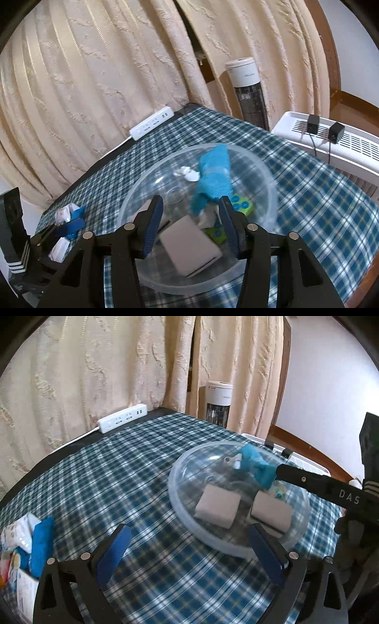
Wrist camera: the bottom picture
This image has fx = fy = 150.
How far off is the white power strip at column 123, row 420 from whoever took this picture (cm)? 42.3 cm or so.
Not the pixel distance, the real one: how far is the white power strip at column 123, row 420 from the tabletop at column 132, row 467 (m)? The distance is about 0.264 m.
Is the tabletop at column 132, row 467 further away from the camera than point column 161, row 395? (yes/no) no
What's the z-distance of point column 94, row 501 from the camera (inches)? Approximately 8.1 in.
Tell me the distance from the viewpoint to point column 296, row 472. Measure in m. Around 0.126 m.
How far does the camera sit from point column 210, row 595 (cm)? Around 12.3 cm.
